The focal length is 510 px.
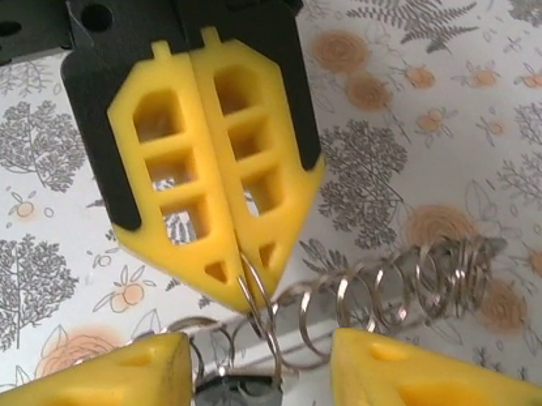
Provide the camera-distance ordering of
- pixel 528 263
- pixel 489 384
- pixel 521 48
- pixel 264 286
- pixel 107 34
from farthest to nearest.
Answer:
pixel 521 48 > pixel 528 263 > pixel 264 286 > pixel 107 34 > pixel 489 384

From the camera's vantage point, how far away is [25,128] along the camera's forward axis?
306mm

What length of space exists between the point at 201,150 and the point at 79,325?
0.176 metres

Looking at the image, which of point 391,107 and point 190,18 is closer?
point 190,18

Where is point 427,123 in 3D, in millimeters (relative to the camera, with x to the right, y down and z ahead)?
(98, -50, 319)

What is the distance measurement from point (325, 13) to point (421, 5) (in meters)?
0.073

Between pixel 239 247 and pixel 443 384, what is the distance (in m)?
0.056

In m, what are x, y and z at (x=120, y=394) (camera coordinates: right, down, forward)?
(-0.020, 0.026, 0.071)

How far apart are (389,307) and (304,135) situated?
4.9cm

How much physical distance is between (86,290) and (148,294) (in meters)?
0.031

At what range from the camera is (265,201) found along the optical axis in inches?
5.06

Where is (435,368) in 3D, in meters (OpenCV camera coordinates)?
(0.024, 0.024, 0.076)

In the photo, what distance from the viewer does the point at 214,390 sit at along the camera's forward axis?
12.1 centimetres

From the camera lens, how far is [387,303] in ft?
0.437

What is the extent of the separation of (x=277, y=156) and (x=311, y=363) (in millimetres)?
54

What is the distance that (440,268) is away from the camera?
0.447 feet

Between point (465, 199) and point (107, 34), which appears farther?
point (465, 199)

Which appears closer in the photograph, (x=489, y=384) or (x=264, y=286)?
(x=489, y=384)

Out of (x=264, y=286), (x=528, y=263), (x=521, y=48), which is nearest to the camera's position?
(x=264, y=286)

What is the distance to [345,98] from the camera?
0.327m

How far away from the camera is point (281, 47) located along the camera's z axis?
113mm

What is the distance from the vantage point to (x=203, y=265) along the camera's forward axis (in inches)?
4.51

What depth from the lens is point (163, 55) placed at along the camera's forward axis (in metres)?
0.104
